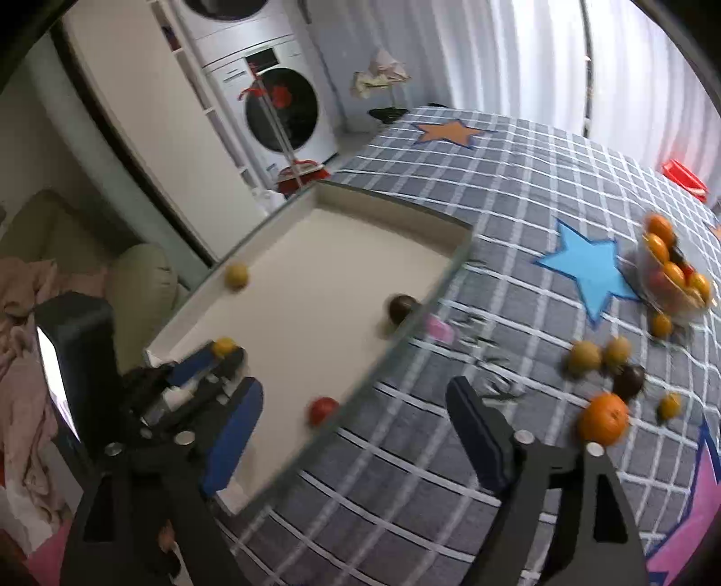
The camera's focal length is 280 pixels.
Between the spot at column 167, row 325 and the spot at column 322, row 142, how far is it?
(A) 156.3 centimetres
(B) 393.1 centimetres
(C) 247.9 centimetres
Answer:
A
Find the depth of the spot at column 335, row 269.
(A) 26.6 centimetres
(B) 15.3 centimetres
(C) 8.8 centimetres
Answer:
A
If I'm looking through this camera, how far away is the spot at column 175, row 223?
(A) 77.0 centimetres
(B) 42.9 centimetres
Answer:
A
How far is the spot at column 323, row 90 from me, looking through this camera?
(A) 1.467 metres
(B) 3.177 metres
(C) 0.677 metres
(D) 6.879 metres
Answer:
A
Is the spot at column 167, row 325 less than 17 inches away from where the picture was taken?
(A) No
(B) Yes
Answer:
B
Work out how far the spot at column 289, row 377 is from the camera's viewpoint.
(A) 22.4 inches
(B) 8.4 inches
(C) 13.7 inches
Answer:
B
